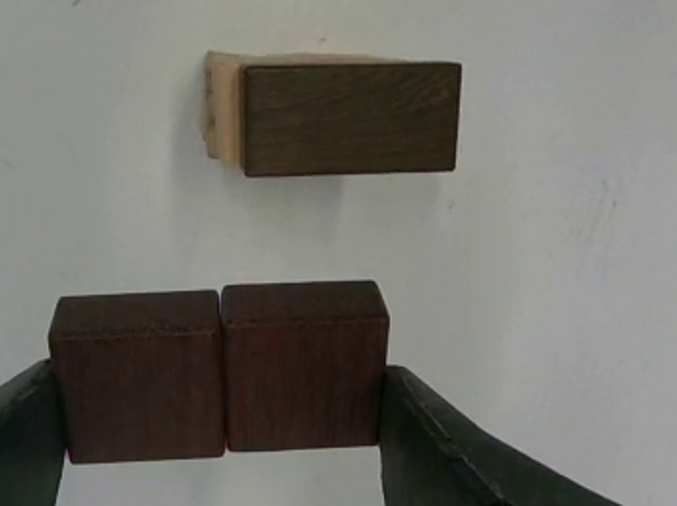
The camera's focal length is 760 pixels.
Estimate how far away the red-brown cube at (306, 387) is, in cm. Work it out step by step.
Real size ≈ 3.0 cm
Endpoints: (303, 284), (309, 447)
Size in pixels = √((309 − 303)² + (447 − 284)²) = 163 px
Distance = focal length × real size / size in pixels = 760 × 3.0 / 163 = 14.0 cm
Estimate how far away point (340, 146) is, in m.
0.208
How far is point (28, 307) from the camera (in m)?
0.305
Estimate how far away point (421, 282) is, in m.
0.317
